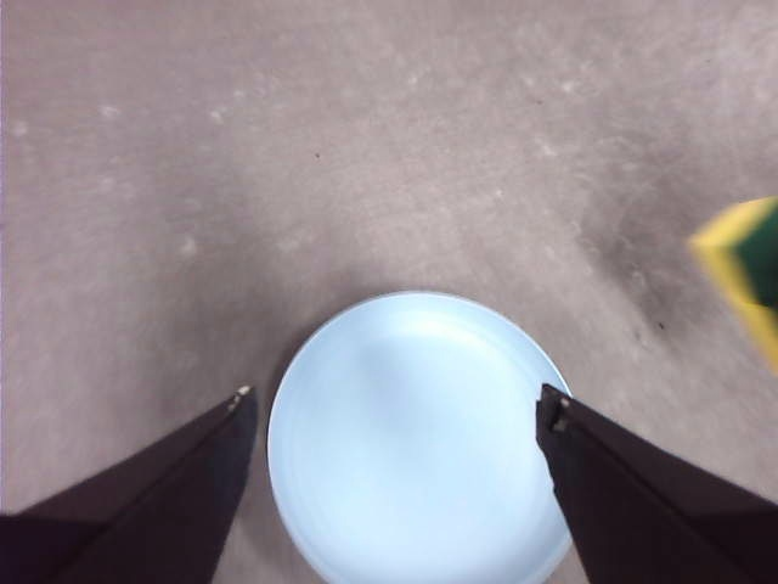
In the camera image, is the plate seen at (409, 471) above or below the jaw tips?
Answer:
below
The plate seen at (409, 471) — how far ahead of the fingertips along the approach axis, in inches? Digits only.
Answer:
6.9
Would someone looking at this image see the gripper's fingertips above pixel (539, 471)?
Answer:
yes
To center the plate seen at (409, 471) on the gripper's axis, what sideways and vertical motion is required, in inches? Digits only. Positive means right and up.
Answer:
0.3, -6.3
